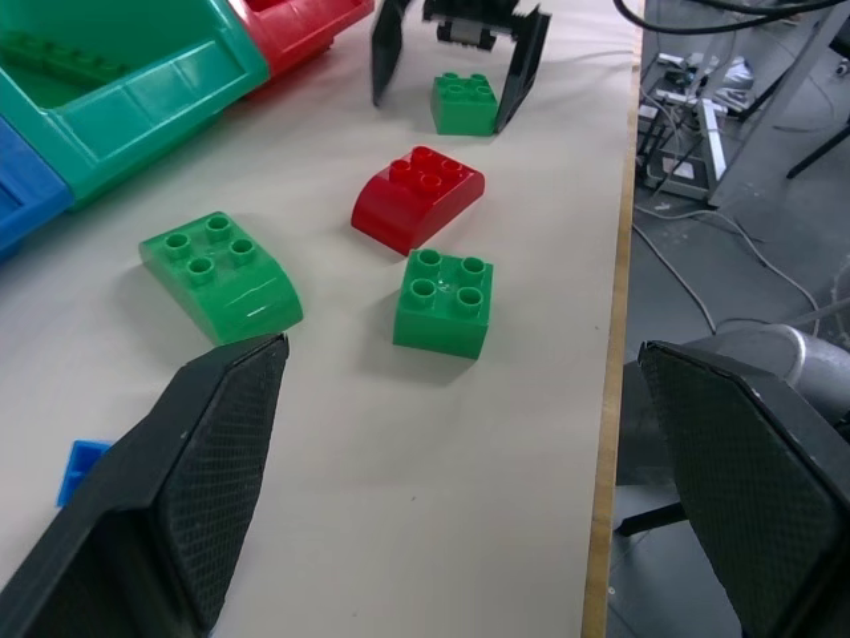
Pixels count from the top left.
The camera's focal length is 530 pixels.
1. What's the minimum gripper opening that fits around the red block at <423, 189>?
about 1.3 in
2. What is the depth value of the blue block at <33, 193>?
about 6.7 in
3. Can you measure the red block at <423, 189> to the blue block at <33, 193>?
about 5.4 in
